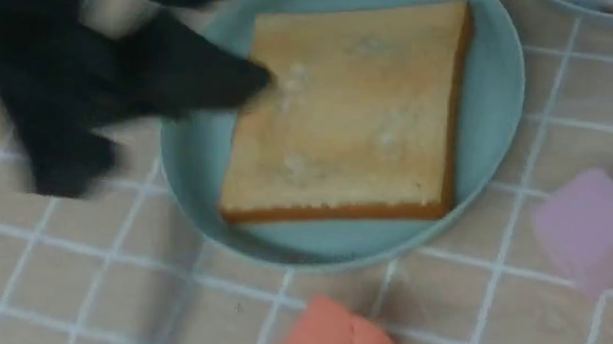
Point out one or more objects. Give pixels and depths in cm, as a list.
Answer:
- pink cube (593,229): 39.0 cm
- mint-green plate (496,101): 46.8 cm

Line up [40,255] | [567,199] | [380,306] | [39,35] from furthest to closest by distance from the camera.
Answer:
1. [40,255]
2. [380,306]
3. [567,199]
4. [39,35]

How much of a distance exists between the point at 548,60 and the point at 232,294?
192 mm

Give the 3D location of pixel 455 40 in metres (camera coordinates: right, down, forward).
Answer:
(0.073, -0.064, 0.479)

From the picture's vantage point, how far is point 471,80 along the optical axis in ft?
1.59

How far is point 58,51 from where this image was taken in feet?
0.95

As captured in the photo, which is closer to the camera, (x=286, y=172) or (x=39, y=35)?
(x=39, y=35)

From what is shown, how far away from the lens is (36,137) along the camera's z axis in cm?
28.6

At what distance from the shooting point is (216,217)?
19.16 inches

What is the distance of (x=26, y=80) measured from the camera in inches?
11.32

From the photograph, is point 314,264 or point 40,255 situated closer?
point 314,264

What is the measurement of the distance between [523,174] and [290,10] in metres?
0.17

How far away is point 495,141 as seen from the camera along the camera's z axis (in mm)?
456

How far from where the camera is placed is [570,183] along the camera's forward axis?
1.330ft

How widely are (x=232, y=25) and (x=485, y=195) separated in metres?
0.18

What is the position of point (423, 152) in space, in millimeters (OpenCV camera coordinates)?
(54, -9, 452)

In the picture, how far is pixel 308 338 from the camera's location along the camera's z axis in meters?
0.41

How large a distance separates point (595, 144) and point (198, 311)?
20.3 centimetres
